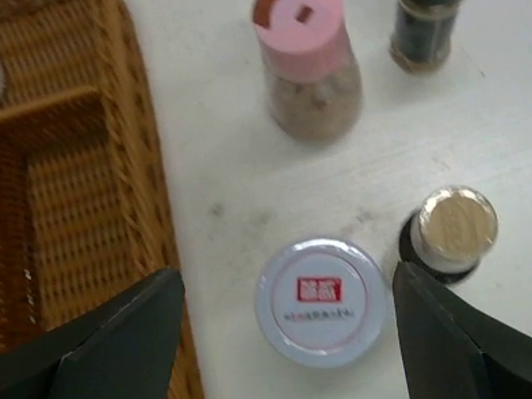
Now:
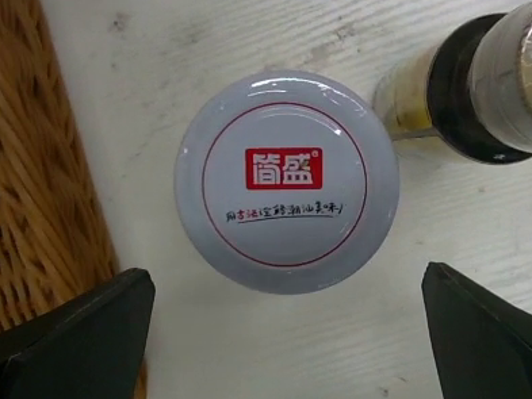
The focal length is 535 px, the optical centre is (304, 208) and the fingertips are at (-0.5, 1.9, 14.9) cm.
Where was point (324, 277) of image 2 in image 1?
[342, 358]
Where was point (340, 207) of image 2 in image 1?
[352, 313]
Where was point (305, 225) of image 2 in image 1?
[331, 324]
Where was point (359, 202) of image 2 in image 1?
[363, 310]
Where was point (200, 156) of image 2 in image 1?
[270, 282]
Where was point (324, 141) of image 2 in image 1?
[342, 274]
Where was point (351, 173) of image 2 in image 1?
[358, 293]
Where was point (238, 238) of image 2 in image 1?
[291, 331]
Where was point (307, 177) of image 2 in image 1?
[332, 295]
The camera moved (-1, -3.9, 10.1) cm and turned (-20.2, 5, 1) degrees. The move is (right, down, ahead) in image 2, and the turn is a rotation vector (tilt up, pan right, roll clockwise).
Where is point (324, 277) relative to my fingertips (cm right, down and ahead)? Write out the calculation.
Match in image 1: (342, 358)
Lens distortion: small
With the camera's turn undone = (342, 358) rotated by (20.2, -5, -1) degrees = (295, 165)
Disparity in y = 165 − 277 = -112 px
Pixels from centre = 165 − 208 = -43 px
Depth = (focal length × move down − pixels from centre × move ahead) / disparity = (535 × (-3.9) − (-43) × 10.1) / (-112) = (-2086.5 − (-434.3)) / (-112) = -1652.2 / (-112) = 14.8 cm
Right of the camera = (x − centre x) × depth / focal length = (324 − 304) × 14.8 / 535 = 0.6 cm
Down from the camera = (y − centre y) × depth / focal length = (277 − 208) × 14.8 / 535 = 1.9 cm
From the fingertips = (right, down, depth) − fingertips = (0.6, 1.9, 14.8) − (-0.5, 1.9, 14.9) = (1.1, 0.0, -0.1) cm
Would the fingertips close on that exact spot? yes
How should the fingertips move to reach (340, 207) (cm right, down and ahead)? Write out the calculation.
Match in image 1: (352, 313)
Lens distortion: small
With the camera's turn undone = (352, 313) rotated by (20.2, -5, -1) degrees = (305, 122)
Disparity in y = 122 − 207 = -85 px
Pixels from centre = 122 − 208 = -86 px
Depth = (focal length × move down − pixels from centre × move ahead) / disparity = (535 × (-3.9) − (-86) × 10.1) / (-85) = (-2086.5 − (-868.6)) / (-85) = -1217.9 / (-85) = 14.3 cm
Right of the camera = (x − centre x) × depth / focal length = (340 − 304) × 14.3 / 535 = 1.0 cm
Down from the camera = (y − centre y) × depth / focal length = (207 − 208) × 14.3 / 535 = 0.0 cm
From the fingertips = (right, down, depth) − fingertips = (1.0, 0.0, 14.3) − (-0.5, 1.9, 14.9) = (1.5, -1.9, -0.6) cm
Would the fingertips close on that exact spot? maybe
